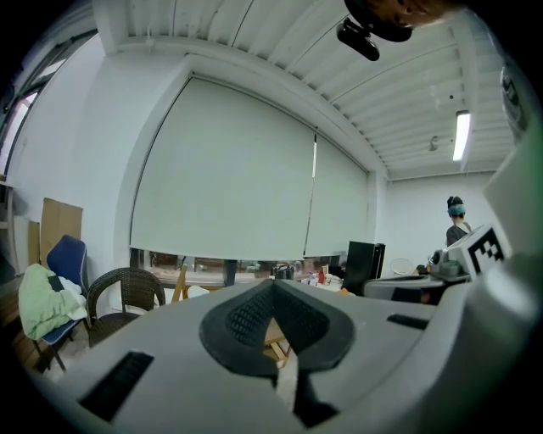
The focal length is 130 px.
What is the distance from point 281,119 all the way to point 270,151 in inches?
20.65

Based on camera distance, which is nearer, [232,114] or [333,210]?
[232,114]

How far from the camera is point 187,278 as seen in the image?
3.624 ft

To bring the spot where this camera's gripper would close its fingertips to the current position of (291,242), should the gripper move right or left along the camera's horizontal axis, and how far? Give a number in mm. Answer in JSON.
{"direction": "right", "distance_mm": 220}

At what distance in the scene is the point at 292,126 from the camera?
145.6 cm

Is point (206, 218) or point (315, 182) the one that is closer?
point (206, 218)

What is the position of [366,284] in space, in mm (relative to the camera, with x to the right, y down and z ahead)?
(126, 89, 134)

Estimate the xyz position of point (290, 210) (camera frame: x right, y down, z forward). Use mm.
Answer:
(216, -68, 1412)

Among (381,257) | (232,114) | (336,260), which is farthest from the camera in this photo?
(336,260)

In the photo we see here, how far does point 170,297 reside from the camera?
0.789 m

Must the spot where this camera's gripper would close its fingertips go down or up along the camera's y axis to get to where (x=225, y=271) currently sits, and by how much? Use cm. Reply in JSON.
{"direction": "down", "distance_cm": 50.5}

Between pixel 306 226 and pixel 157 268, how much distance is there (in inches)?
69.51

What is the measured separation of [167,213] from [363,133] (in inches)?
122.63

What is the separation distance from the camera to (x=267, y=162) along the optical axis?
4.218ft

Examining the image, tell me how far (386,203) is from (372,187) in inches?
34.09

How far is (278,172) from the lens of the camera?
1347mm

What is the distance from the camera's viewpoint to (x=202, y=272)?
123.3 cm

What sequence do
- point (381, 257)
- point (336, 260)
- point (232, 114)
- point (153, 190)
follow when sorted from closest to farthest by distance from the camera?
point (153, 190) → point (232, 114) → point (381, 257) → point (336, 260)

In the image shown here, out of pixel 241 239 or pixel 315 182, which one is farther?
pixel 315 182

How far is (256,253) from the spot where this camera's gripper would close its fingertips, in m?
1.161

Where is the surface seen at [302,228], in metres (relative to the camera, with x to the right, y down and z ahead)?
(0.373, 0.140, 1.496)

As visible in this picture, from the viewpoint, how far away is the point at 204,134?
3.234 feet

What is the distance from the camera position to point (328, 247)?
1.744m

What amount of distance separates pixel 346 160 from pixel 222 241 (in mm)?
2413

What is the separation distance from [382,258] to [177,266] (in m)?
2.633

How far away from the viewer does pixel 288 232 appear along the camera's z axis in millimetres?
1400

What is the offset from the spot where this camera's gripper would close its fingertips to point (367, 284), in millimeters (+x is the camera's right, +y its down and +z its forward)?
(117, 35, 22)
